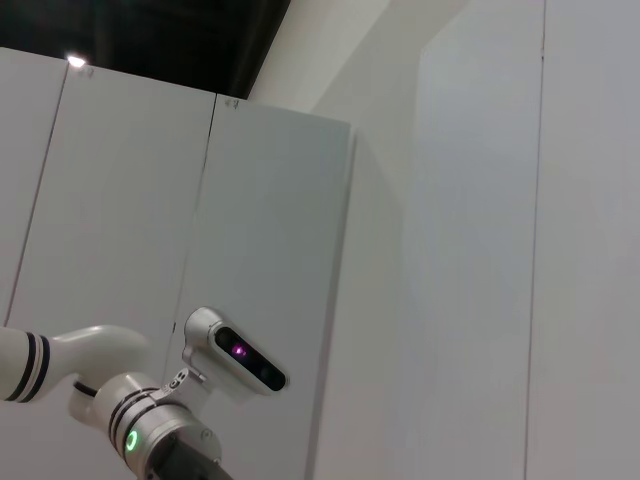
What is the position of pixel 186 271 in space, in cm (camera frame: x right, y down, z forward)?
(-33.2, 6.9, 143.4)

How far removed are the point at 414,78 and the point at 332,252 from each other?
0.479 meters

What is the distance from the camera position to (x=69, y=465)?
1.325 meters

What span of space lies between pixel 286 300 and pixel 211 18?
104.70 inches

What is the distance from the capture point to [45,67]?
4.702 ft

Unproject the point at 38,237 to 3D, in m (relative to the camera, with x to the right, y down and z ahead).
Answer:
(-0.651, -0.011, 1.382)

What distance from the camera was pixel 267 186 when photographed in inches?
59.15

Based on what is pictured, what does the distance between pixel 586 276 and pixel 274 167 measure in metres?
0.968

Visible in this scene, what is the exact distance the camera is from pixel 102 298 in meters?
1.388

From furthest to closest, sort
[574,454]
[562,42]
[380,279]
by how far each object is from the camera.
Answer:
1. [380,279]
2. [562,42]
3. [574,454]

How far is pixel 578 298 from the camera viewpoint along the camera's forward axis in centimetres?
67.5

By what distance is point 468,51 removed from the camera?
99.9 centimetres

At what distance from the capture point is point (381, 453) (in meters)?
1.087

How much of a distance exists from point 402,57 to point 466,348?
706 mm

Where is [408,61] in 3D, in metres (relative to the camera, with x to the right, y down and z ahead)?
(0.171, -0.380, 1.274)

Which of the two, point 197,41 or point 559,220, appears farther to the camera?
point 197,41

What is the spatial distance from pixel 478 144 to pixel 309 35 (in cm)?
142.9

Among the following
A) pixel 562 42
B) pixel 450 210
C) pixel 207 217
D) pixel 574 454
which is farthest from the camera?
pixel 207 217

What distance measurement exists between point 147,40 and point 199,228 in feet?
9.271

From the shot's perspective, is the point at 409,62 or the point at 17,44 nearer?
the point at 409,62

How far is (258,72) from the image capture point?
310.0cm

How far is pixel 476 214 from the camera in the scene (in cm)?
90.1

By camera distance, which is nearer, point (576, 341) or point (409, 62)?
point (576, 341)
